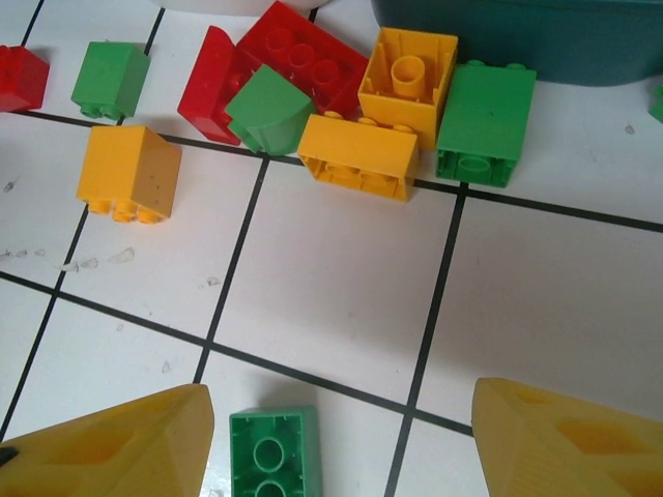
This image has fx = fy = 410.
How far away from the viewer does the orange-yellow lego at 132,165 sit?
19.3 cm
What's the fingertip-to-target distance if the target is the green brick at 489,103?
13.0 cm
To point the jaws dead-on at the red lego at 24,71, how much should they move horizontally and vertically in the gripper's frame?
19.0 cm left / 6.1 cm up
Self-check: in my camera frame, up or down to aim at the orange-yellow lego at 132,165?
up
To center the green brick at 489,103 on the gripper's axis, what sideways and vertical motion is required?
6.0 cm right / 5.4 cm up
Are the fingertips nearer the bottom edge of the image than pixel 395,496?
no
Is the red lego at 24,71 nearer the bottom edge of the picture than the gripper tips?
no
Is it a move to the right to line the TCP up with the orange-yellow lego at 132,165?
no
